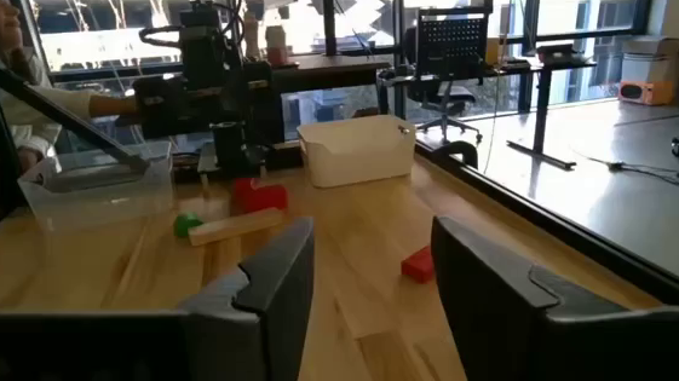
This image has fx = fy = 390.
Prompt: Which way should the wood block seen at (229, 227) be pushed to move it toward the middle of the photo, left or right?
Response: right

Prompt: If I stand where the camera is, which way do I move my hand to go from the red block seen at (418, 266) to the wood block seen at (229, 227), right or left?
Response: left

